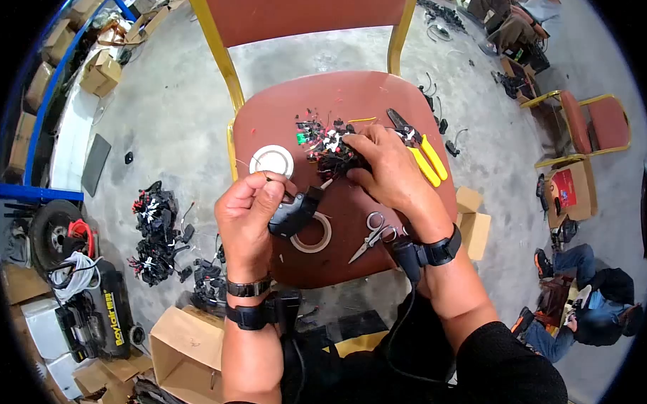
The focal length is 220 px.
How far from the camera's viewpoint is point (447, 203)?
358 millimetres

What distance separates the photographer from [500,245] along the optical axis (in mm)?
847

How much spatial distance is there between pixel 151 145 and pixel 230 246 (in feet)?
3.10

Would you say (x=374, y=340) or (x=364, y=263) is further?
(x=374, y=340)

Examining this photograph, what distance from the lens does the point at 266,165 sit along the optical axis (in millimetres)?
331

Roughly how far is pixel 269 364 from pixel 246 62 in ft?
3.56

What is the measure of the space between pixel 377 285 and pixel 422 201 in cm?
62.7

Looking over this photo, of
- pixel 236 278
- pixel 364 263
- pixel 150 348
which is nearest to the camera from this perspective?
pixel 236 278

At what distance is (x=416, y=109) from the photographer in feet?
1.23

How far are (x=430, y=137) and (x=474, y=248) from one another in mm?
623

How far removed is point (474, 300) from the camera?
9.67 inches

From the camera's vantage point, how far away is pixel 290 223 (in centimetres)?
25.0

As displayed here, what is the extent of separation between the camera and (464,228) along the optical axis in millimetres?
793

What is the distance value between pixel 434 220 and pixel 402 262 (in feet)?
0.26

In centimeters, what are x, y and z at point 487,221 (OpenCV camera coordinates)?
(65.7, 7.3, 69.0)

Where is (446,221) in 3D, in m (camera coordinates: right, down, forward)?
(0.170, 0.027, 0.267)

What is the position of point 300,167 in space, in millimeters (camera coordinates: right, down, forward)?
(-37, -57, 351)

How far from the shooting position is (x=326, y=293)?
2.629 ft

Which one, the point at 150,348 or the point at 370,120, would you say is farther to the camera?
the point at 150,348

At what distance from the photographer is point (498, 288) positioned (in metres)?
0.81

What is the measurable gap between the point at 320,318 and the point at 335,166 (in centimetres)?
67.2

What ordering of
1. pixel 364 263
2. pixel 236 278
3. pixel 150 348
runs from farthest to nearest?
1. pixel 150 348
2. pixel 364 263
3. pixel 236 278
